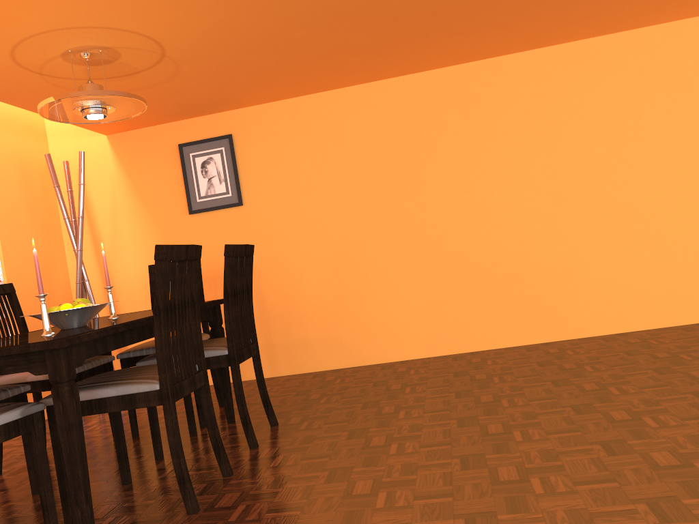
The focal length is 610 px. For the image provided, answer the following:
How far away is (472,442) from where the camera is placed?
2.02 metres

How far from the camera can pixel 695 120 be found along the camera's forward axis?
3421mm

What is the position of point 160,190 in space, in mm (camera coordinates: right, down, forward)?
(-1229, -467, 3927)

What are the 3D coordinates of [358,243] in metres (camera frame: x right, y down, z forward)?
(0.06, -0.11, 3.74)

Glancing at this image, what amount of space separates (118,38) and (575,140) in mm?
2496

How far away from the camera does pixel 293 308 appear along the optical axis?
150 inches

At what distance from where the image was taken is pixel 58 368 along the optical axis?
1654mm

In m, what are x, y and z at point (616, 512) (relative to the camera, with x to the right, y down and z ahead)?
(0.62, 0.58, 1.39)

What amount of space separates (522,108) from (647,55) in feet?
2.43

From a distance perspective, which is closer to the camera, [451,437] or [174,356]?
[174,356]

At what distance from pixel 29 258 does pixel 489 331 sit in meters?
2.82

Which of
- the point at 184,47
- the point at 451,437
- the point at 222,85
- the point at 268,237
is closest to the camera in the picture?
the point at 451,437

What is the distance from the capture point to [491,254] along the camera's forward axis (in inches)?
142

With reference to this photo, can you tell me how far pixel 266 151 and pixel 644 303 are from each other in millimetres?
2429

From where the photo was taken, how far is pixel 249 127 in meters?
3.82

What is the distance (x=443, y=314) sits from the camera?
144 inches

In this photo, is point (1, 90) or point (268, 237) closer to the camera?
point (1, 90)

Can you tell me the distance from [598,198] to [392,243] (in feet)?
4.03

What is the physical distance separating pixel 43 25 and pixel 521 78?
8.28ft

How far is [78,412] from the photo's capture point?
66.4 inches

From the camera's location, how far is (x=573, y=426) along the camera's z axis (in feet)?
6.67

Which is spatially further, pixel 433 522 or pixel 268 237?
pixel 268 237

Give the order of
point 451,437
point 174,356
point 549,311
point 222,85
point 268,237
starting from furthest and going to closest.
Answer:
point 268,237 → point 549,311 → point 222,85 → point 451,437 → point 174,356
